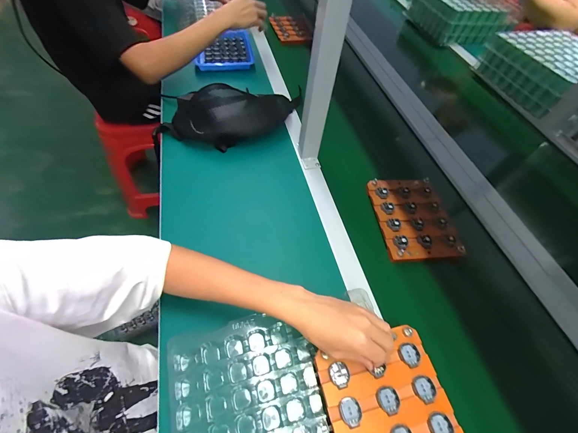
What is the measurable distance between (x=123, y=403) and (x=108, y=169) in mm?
1312

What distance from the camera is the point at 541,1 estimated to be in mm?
962

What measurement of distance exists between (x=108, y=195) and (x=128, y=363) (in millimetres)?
1315

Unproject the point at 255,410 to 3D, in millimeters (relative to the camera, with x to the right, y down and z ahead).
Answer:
(-44, 256, 362)

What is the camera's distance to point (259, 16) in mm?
796

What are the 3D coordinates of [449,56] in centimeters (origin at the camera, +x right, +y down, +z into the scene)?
(65.3, -64.9, 111.2)

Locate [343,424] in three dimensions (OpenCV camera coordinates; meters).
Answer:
(0.064, 0.246, 0.325)

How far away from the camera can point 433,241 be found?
53.1cm

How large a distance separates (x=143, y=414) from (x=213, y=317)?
0.565ft

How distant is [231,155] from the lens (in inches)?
24.72

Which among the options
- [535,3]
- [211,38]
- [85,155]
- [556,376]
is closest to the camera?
[556,376]

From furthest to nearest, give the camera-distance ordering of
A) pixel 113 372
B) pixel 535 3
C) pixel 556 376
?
pixel 535 3, pixel 556 376, pixel 113 372

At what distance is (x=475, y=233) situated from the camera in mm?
661

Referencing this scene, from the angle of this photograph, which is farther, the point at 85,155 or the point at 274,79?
the point at 85,155

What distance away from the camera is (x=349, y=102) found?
0.534 meters

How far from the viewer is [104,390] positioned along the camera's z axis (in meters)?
0.341

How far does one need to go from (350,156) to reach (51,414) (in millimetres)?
600

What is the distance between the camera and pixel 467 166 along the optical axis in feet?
2.698

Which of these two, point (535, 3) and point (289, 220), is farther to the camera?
point (535, 3)

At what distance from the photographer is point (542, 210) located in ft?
2.842

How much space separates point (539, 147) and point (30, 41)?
1.457 metres

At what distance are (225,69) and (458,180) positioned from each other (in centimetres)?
78.5

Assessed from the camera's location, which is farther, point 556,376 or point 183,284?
point 556,376
